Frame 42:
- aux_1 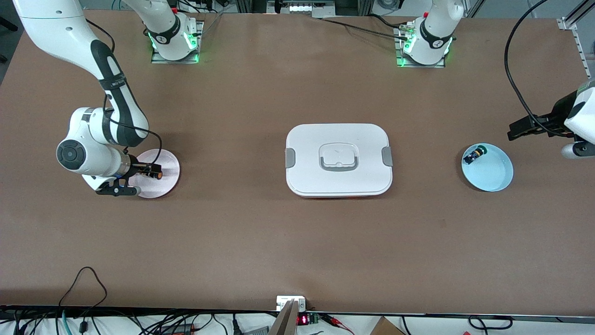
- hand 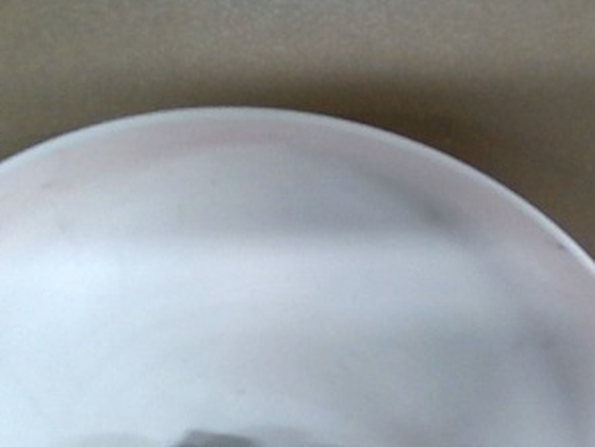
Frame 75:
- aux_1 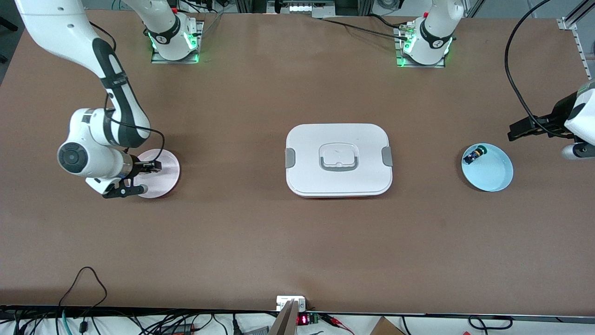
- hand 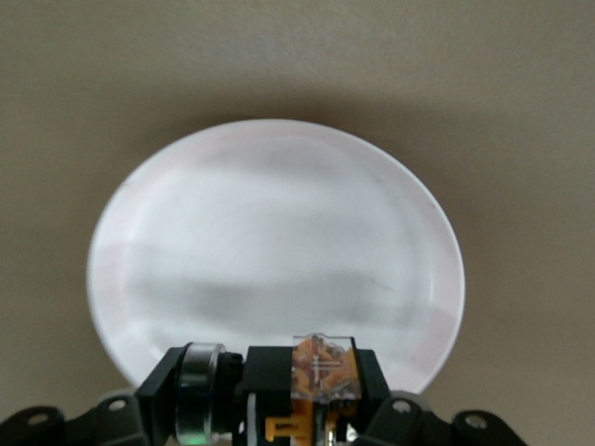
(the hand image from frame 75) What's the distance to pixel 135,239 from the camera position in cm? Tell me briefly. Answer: It's about 19.2 centimeters away.
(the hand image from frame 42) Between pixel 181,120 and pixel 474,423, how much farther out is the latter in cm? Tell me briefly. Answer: 2.3 centimeters, approximately.
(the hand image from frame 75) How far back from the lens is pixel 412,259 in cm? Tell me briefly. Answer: It's roughly 19.6 centimeters from the lens.
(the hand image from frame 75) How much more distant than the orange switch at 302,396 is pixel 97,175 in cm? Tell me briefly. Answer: Approximately 6.8 centimeters.
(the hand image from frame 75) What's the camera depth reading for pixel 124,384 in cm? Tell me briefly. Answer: 23.3 centimeters, roughly.
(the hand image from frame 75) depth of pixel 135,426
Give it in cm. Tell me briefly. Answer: About 10.3 centimeters from the camera.
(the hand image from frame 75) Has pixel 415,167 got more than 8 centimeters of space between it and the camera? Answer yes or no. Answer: Yes
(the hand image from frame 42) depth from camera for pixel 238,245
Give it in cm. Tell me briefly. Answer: Estimated at 16.5 centimeters.
